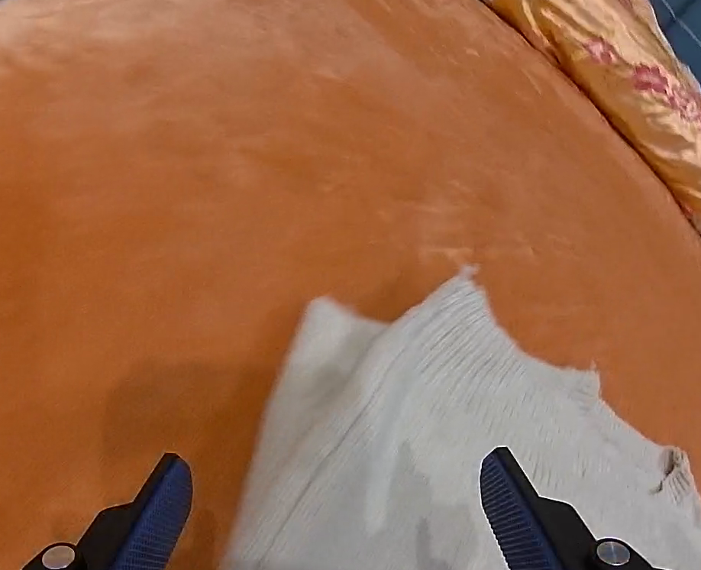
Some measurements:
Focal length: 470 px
Between the point at (200,440) and the orange flowered pillow @ (643,78), how much farther out is the latter?
a: 1132 mm
b: 1611 mm
c: 795 mm
d: 558 mm
-> d: 558 mm
the depth at the orange velvet bed cover @ (108,208)?
a: 315 mm
b: 201 mm
c: 128 mm
-> b: 201 mm
What is the Euclidean distance between the orange flowered pillow @ (643,78) and the point at (202,198)?
a: 894 mm
b: 463 mm
-> a: 894 mm
Is the point at (160,249) farther from the camera than the point at (532,286), or is it the other way around?
a: the point at (160,249)
b: the point at (532,286)
-> b: the point at (532,286)
How far off is the orange velvet bed cover @ (108,208) from the point at (532,286)?
a: 479 mm
b: 292 mm
-> b: 292 mm
Guess how far the point at (588,437) is from the lens.
a: 283 mm
b: 574 mm
-> a: 283 mm
What's the depth of the point at (137,223) in this frame?
a: 309 mm
b: 466 mm
c: 205 mm
-> c: 205 mm
I'd like to know the distance between the point at (437,1) and the point at (200,440).
a: 1363 mm
b: 710 mm
-> b: 710 mm
